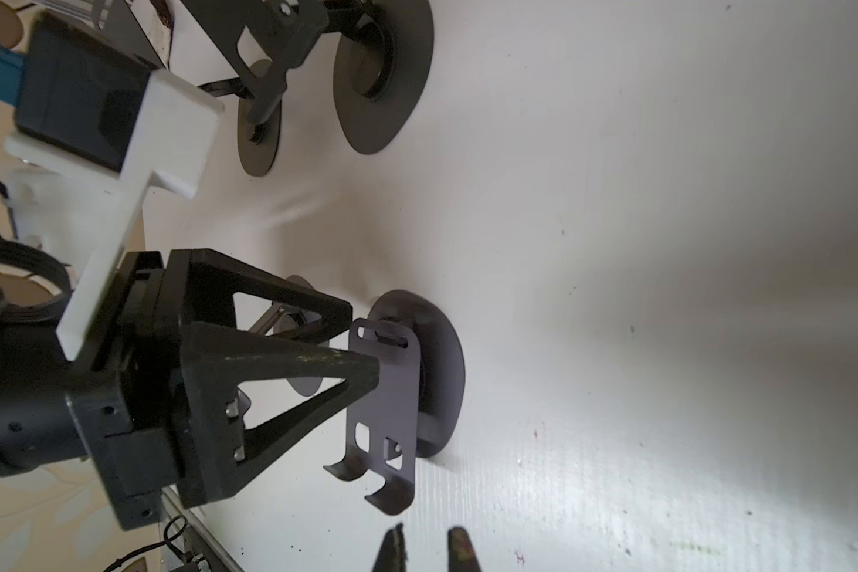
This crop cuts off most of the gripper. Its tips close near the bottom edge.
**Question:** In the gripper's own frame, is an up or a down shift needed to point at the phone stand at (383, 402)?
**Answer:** Down

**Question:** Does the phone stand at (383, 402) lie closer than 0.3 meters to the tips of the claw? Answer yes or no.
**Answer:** Yes

